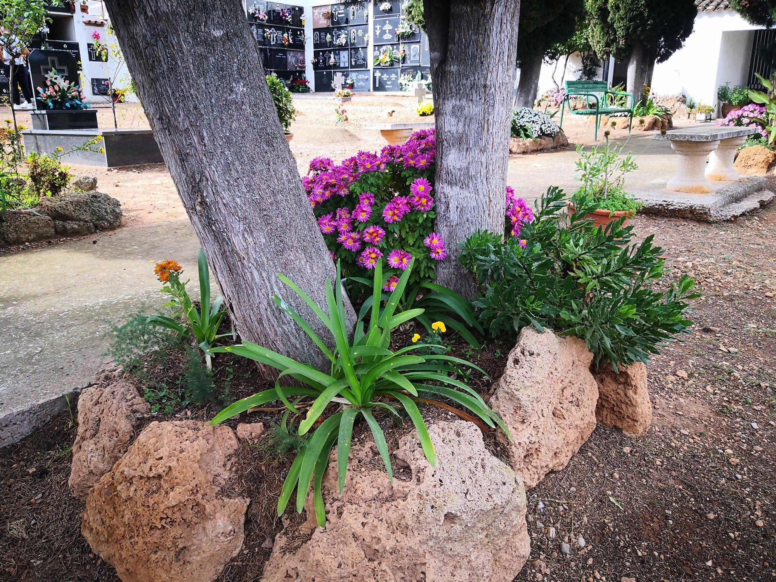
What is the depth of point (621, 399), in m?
2.404
